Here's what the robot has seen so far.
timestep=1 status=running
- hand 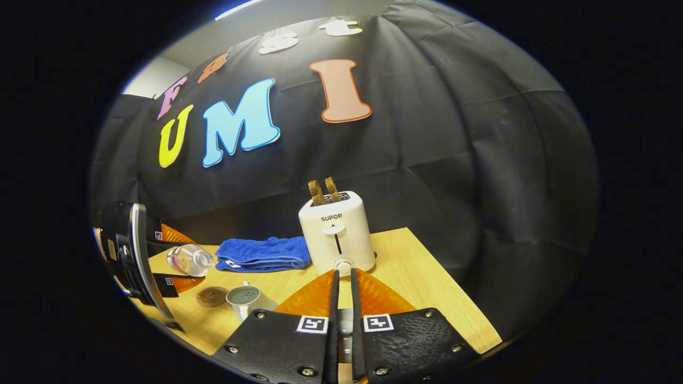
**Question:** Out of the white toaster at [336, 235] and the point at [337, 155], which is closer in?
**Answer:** the white toaster at [336, 235]

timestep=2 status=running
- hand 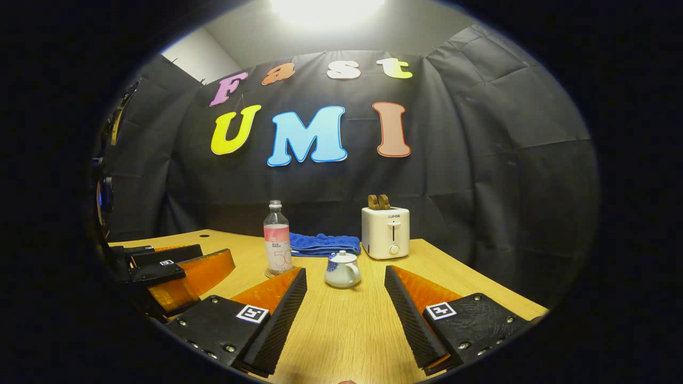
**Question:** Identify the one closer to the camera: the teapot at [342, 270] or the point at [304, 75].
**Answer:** the teapot at [342, 270]

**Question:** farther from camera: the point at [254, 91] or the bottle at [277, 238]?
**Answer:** the point at [254, 91]

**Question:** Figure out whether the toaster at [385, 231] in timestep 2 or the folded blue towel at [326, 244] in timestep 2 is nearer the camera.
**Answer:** the toaster

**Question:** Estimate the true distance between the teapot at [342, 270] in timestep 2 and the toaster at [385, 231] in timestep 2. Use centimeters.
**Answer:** approx. 19.0 cm

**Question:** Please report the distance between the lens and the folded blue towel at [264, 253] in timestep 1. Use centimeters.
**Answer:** approx. 40.5 cm

